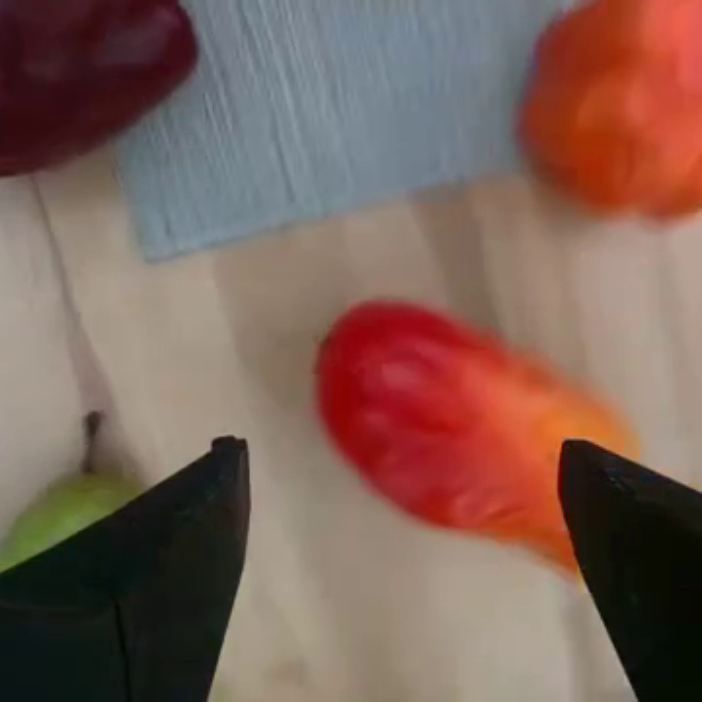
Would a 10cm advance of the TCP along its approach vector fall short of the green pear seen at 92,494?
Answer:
no
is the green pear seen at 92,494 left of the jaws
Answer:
yes
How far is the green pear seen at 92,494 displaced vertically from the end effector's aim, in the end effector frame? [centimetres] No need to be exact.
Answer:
down by 6cm
